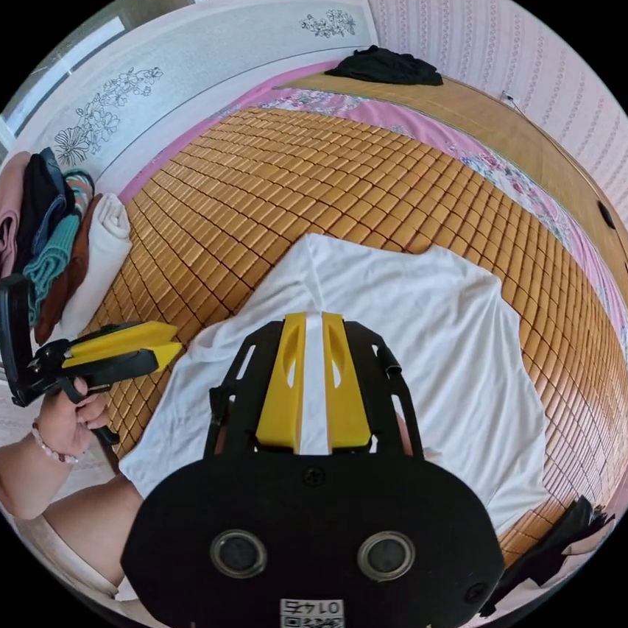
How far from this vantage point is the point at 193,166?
1.174 feet

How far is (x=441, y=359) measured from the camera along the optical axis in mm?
192

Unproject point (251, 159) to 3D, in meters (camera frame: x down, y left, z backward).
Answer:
(-0.303, 0.123, -0.329)

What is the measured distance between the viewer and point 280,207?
0.270 metres

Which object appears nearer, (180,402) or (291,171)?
(180,402)

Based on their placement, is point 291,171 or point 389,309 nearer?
point 389,309

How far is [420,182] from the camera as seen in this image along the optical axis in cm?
26.2

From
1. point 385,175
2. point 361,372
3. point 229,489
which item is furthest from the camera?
point 385,175

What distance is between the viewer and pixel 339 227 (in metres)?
0.249

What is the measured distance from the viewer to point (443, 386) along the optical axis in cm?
18.6

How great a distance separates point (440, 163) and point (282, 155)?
0.947 feet

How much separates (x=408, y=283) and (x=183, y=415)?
309mm

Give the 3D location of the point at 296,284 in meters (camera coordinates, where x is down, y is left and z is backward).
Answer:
(-0.033, 0.020, -0.229)

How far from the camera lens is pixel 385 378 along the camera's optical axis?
7.6cm

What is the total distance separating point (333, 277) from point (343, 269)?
1.5 centimetres

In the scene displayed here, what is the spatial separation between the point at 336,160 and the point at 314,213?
0.437ft

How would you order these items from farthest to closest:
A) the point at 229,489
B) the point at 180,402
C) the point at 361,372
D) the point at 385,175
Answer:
the point at 385,175 > the point at 180,402 > the point at 361,372 > the point at 229,489

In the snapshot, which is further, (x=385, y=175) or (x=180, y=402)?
(x=385, y=175)

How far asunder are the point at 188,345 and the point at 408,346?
0.852 feet

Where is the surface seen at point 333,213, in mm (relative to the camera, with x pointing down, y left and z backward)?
(-133, -25, -256)

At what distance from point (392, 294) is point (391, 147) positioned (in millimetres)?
298

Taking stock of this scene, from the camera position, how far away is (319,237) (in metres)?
0.240

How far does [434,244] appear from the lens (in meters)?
0.231
